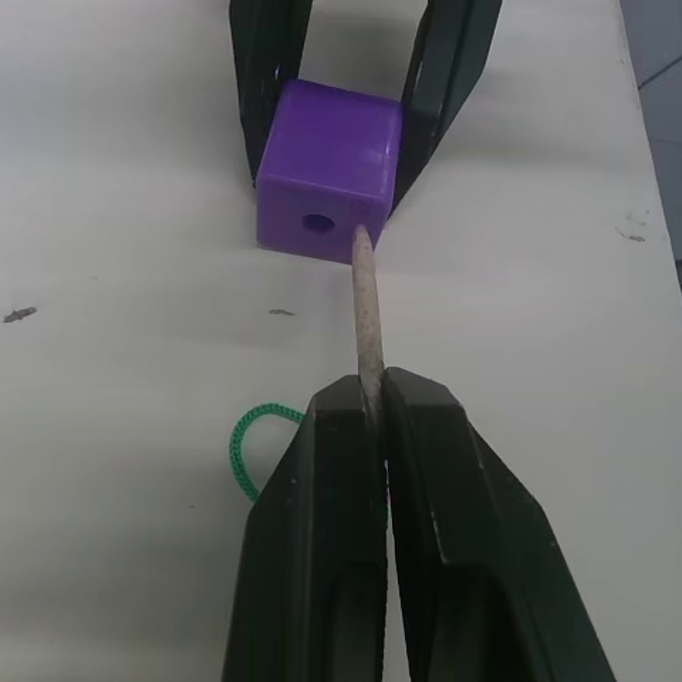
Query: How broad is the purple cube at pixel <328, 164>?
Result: 0.028 metres
